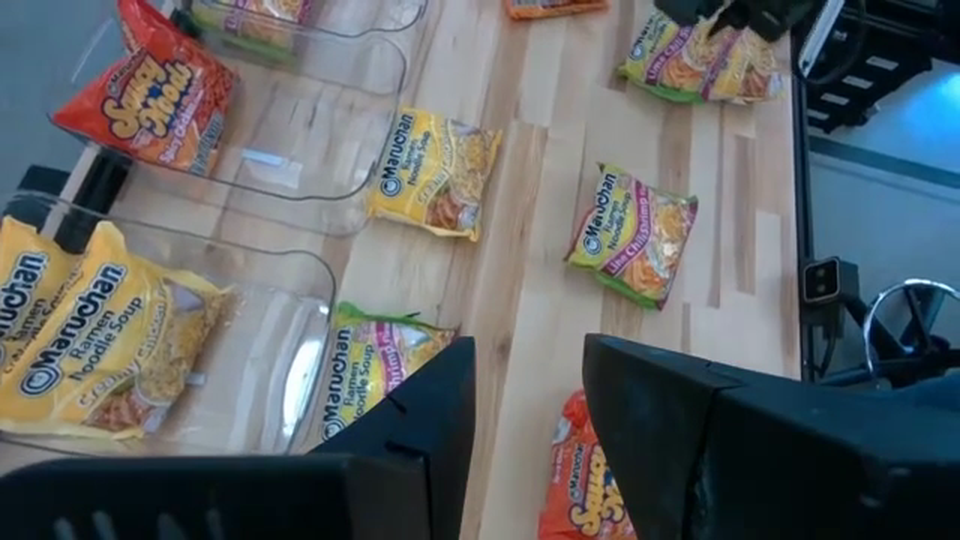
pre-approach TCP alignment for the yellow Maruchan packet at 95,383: Left: 28.9 cm and down: 13.5 cm.
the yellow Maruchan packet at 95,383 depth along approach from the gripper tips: 19.8 cm.
